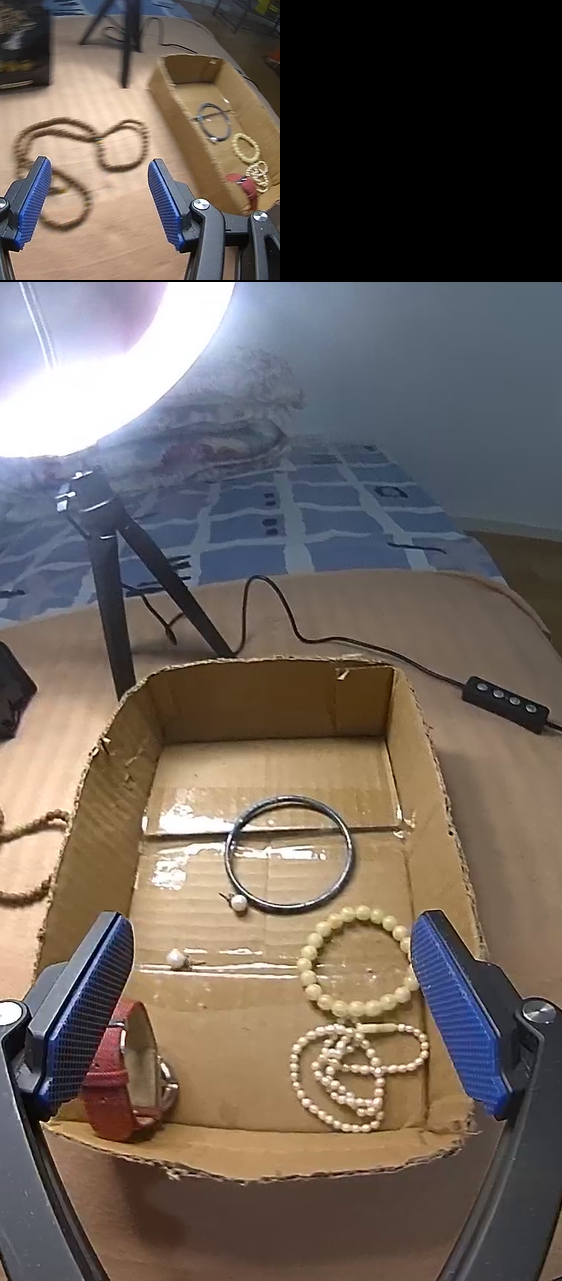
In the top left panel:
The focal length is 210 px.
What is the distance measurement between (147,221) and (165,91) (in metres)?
0.172

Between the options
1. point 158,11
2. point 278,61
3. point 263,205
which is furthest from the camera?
point 278,61

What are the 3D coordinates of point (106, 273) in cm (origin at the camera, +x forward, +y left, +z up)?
(19.1, 2.7, -14.1)

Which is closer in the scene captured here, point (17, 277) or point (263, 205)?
point (17, 277)

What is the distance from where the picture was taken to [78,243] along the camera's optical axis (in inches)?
7.81

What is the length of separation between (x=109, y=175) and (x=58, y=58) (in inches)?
8.74

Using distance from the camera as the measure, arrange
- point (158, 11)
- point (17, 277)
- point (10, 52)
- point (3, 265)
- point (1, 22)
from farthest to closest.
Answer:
point (158, 11)
point (10, 52)
point (1, 22)
point (17, 277)
point (3, 265)

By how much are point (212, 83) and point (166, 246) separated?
0.319 metres

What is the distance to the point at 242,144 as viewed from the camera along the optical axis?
0.347m

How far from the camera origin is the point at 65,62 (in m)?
0.329

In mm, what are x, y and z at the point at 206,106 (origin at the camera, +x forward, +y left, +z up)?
(365, -119, 55)

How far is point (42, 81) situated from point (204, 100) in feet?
0.905

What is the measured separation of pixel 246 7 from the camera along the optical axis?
138.4 cm

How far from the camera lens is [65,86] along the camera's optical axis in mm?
302

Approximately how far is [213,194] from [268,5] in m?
2.215

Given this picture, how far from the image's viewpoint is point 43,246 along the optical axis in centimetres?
18.4

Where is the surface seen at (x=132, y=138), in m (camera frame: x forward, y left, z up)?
(0.290, 0.009, 0.003)

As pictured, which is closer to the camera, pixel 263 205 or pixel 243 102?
pixel 263 205

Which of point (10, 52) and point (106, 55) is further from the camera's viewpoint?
point (106, 55)

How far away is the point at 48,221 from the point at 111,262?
7.9cm

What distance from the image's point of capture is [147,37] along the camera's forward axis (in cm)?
44.9

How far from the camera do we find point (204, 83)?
0.402 meters

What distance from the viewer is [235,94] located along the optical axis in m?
0.372
